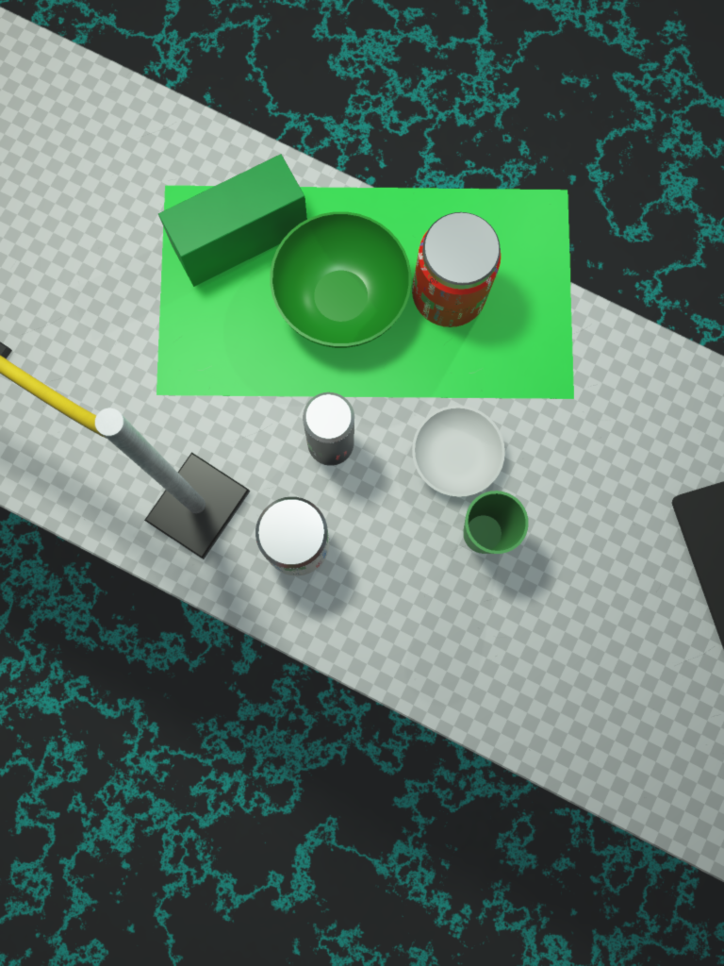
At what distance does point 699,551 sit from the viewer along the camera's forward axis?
1094mm

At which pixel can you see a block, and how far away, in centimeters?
[235, 219], 106.8 centimeters

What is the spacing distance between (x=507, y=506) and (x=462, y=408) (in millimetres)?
134

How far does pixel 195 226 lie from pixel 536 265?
1.318ft

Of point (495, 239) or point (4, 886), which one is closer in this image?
point (495, 239)

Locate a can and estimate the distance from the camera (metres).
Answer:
(293,536), 0.992 metres

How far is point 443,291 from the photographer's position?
103.5 cm

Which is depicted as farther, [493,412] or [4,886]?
[4,886]

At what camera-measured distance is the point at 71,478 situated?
111.0 centimetres

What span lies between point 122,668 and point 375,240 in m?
1.03

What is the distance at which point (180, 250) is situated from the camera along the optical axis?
3.483 feet

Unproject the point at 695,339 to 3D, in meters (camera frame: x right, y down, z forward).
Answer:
(0.657, -0.283, 1.922)

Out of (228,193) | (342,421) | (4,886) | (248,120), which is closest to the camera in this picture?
(342,421)

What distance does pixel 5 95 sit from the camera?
3.894 feet

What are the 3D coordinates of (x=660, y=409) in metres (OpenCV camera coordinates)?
(0.347, -0.085, 1.133)

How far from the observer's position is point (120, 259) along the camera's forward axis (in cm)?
115.4

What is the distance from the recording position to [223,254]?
3.635 feet

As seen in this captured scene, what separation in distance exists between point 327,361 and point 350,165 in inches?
38.35

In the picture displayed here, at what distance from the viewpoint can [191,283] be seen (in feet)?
3.76
